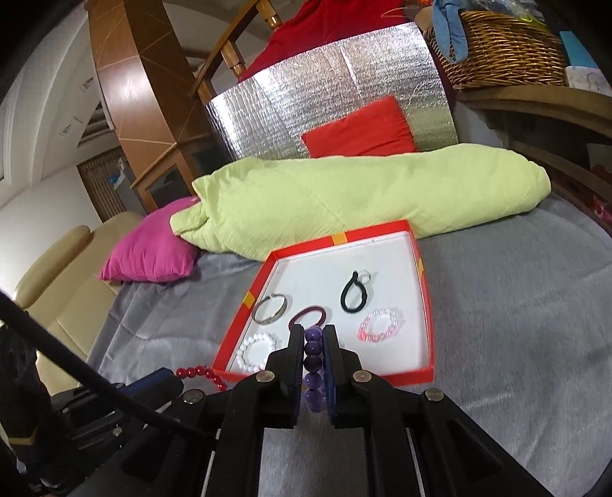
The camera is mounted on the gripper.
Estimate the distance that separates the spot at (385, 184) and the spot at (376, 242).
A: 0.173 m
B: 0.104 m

B: 0.104 m

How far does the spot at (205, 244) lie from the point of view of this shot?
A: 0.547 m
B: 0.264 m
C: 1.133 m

A: 0.547 m

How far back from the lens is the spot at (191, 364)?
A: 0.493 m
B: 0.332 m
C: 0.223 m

B: 0.332 m

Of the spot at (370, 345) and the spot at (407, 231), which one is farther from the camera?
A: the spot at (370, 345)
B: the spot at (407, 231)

B: the spot at (407, 231)

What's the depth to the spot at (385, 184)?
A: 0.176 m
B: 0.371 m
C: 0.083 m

B: 0.371 m

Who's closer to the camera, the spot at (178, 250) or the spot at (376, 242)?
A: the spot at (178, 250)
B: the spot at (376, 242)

B: the spot at (376, 242)

